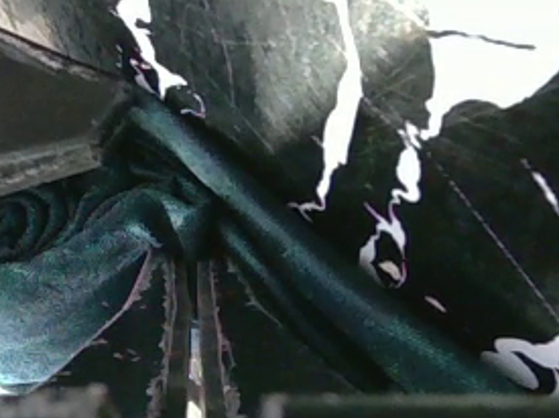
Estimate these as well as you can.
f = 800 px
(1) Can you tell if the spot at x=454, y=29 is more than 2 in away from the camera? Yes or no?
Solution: Yes
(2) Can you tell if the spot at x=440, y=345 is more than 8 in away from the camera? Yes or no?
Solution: No
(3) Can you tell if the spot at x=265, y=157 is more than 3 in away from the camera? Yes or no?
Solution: Yes
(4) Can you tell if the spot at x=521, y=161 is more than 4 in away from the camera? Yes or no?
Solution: No
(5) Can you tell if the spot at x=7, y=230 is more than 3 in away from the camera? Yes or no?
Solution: Yes
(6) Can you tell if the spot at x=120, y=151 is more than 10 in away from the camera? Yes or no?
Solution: No
